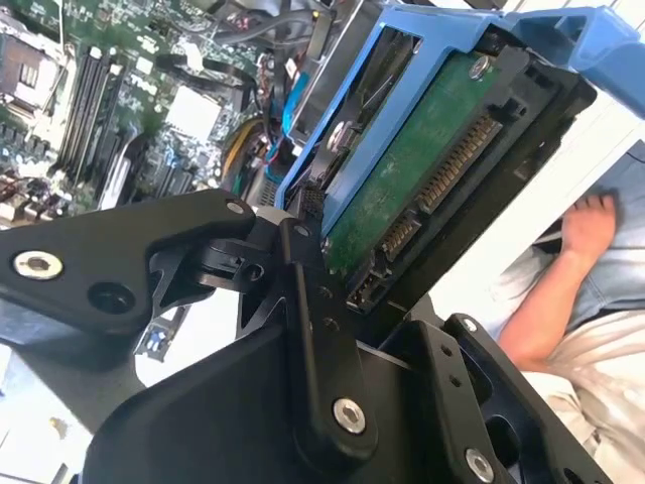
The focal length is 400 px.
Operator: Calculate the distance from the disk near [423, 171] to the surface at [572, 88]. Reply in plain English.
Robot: The estimated distance from the surface at [572, 88] to the disk near [423, 171] is 36 mm.
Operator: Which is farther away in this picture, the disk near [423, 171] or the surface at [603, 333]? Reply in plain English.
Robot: Of the disk near [423, 171] and the surface at [603, 333], the camera is farther from the surface at [603, 333].
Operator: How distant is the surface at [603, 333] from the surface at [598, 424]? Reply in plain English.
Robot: The surface at [598, 424] and the surface at [603, 333] sit about 167 mm from each other.
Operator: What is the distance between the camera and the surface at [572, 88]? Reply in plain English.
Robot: The camera is separated from the surface at [572, 88] by 77 mm.
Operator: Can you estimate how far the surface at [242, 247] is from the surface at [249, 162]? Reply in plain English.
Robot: A string stretched from the surface at [249, 162] to the surface at [242, 247] would measure 347 mm.
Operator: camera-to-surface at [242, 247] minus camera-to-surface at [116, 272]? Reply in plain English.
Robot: Along the optical axis, the surface at [242, 247] lies beyond the surface at [116, 272] by 34 mm.
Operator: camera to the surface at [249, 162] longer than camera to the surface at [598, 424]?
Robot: no
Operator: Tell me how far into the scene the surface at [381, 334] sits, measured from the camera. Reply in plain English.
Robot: The camera depth at the surface at [381, 334] is 113 mm.
